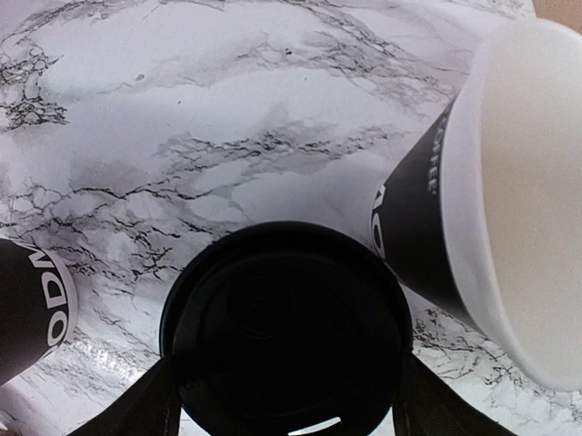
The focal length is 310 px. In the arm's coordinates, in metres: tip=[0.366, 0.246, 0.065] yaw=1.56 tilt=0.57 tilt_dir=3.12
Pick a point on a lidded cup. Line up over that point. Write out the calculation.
Lidded cup: at (285, 328)
Going straight down, the gripper lands at: (287, 374)
Offset right in the image: about -0.001 m
Offset up in the image: about 0.018 m
Image right, in the arm's axes = (cos(yaw), sin(yaw)) = (cos(1.56), sin(1.56)) = (0.011, 1.000)
Image up, in the arm's axes = (-sin(yaw), cos(yaw)) = (-1.000, 0.011)
Move = offset right * image right + offset up * image up = -0.001 * (0.011, 1.000) + 0.018 * (-1.000, 0.011) = (-0.018, -0.001) m
Target = tip + move = (0.366, 0.246) + (-0.018, -0.001) = (0.348, 0.245) m
Distance to move = sqrt((-0.018)^2 + (-0.001)^2) = 0.018 m
Lined up to begin with (within 0.02 m)? 0.018 < 0.02, so yes
